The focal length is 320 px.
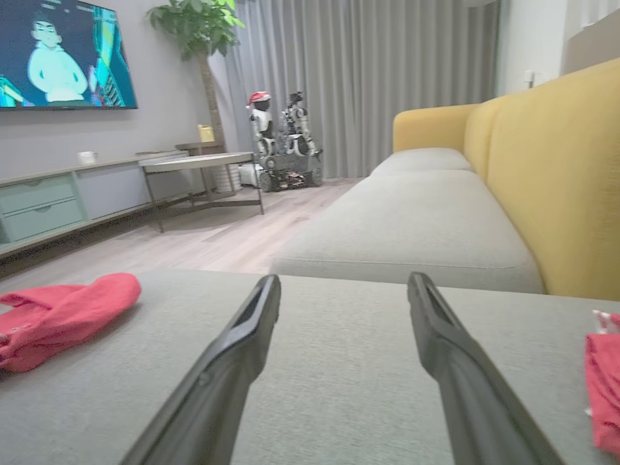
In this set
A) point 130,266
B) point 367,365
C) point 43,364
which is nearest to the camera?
point 367,365

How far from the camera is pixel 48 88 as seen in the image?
7.196 ft

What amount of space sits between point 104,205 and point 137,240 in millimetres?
356

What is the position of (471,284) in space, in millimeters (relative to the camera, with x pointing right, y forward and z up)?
(294, 551, -94)

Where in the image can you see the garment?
(35, 320)

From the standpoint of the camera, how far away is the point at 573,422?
0.627ft

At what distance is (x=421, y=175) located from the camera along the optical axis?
4.415 ft

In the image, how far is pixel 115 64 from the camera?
103.67 inches

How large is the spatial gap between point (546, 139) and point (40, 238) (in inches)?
95.11

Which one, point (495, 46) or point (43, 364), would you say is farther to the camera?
point (495, 46)

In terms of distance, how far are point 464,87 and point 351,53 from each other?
1.227 metres

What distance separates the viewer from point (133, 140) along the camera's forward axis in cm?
284.0

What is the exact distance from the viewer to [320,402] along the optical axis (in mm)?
246

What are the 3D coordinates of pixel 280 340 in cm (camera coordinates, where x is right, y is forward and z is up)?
(-3.1, 33.3, -11.4)

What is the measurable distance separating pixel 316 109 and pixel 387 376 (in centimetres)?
386.8

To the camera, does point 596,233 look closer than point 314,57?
Yes

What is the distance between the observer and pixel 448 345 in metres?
0.073

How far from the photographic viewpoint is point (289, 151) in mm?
3590
